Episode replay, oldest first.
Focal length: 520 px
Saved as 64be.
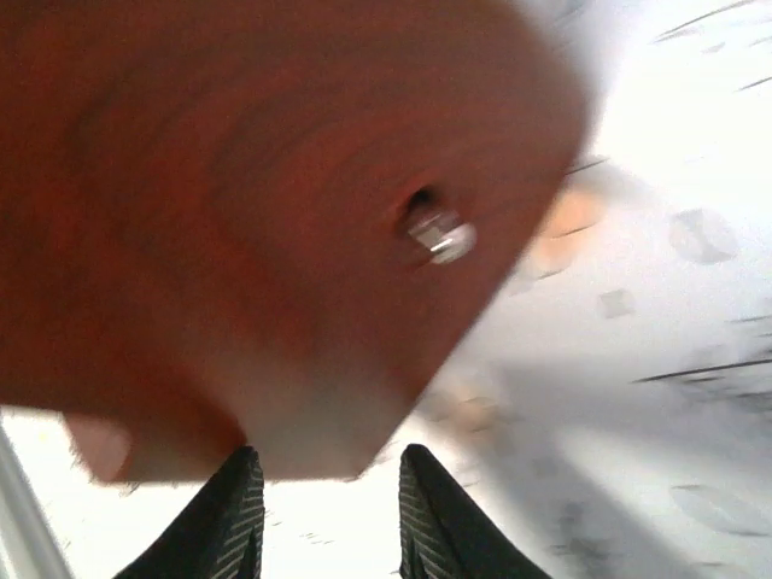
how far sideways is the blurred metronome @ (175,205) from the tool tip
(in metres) That's 0.020 m left.
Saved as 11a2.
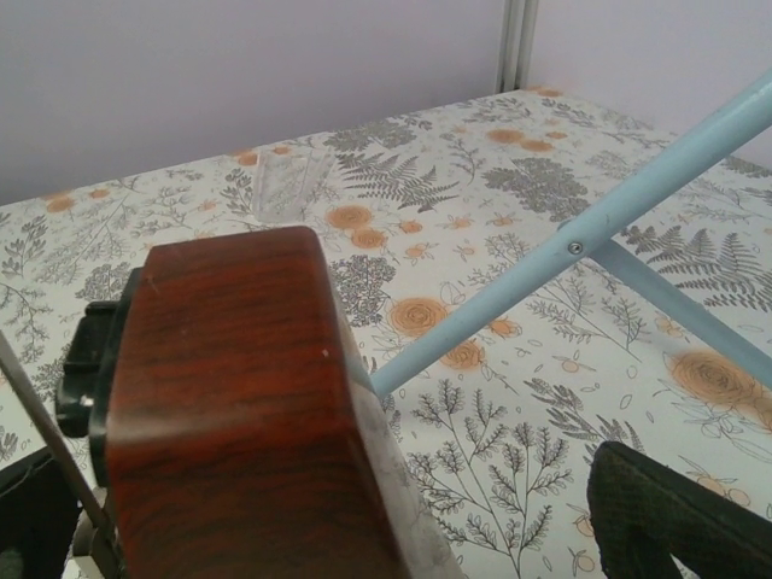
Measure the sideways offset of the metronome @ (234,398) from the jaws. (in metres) Should be 0.010 m left.
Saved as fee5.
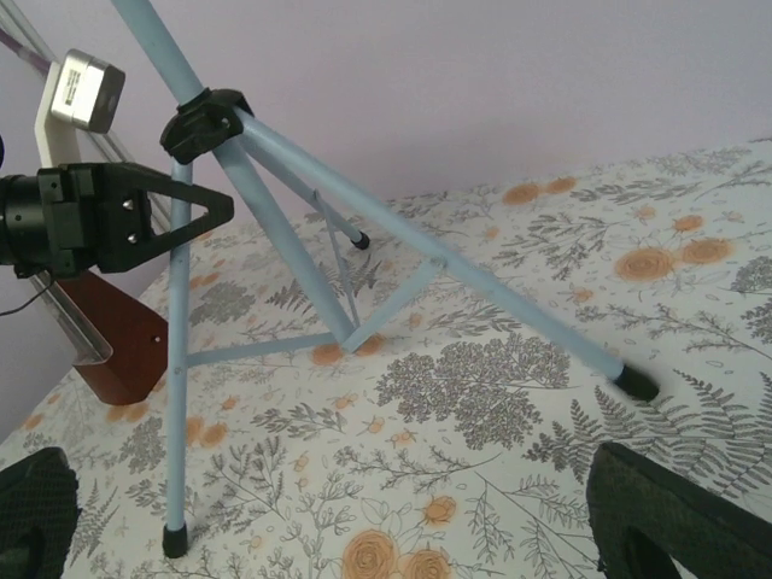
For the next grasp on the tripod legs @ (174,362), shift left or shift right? The answer is left.
